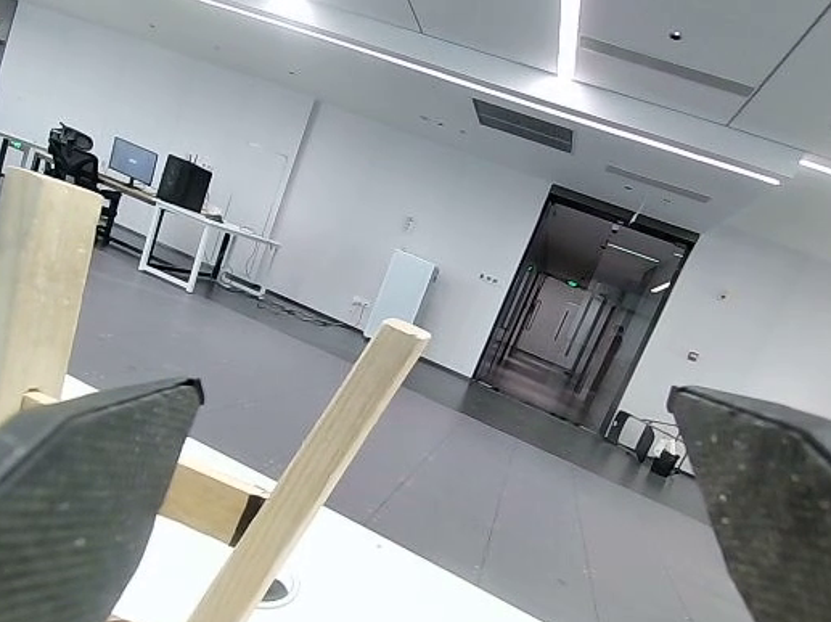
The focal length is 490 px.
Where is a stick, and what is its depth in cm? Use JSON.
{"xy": [397, 346], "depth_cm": 19.6}
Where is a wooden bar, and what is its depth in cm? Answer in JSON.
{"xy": [26, 322], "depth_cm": 21.5}
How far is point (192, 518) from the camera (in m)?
0.21
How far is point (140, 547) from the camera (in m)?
0.08
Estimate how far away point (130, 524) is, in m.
0.07
